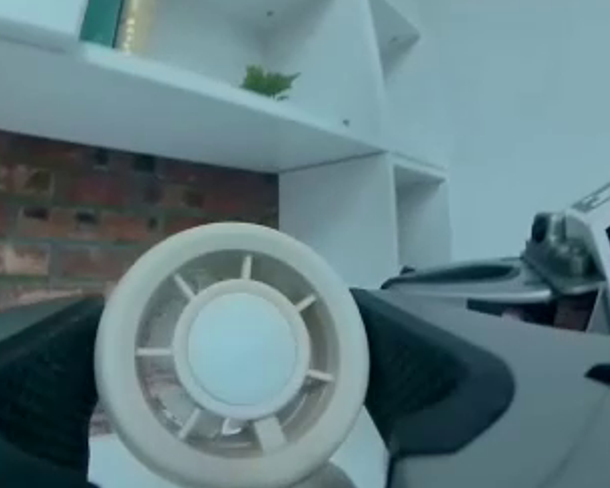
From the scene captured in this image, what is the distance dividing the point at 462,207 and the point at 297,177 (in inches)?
15.32

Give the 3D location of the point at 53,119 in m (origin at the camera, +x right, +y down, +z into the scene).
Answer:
(-0.272, -0.121, 0.239)

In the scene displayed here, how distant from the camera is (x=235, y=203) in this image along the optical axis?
0.64 metres

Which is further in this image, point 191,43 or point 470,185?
point 470,185

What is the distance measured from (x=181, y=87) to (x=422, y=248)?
630 millimetres

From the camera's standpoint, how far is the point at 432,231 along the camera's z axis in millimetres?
688

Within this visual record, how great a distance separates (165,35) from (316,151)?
1.110ft

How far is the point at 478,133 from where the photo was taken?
0.64 metres

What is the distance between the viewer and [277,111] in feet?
0.91

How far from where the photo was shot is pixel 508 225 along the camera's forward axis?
63.5 centimetres

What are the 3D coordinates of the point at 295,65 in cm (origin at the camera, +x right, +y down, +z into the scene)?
(-0.5, -34.0, 52.4)

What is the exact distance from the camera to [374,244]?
474mm

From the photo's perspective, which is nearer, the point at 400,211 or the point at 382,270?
the point at 382,270

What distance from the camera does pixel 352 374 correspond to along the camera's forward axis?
80mm

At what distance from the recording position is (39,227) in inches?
14.11

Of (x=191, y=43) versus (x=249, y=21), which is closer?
(x=191, y=43)

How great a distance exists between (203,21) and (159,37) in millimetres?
112

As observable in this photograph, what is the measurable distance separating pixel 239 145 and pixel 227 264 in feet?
1.14

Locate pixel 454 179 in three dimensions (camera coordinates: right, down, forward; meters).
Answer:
(0.345, -0.130, 0.687)

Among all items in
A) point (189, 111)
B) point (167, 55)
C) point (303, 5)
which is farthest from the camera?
point (303, 5)

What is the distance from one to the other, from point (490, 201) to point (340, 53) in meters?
0.46

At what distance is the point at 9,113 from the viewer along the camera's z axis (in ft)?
0.68

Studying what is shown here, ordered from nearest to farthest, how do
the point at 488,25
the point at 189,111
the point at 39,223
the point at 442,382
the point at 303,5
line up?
the point at 442,382, the point at 189,111, the point at 39,223, the point at 303,5, the point at 488,25
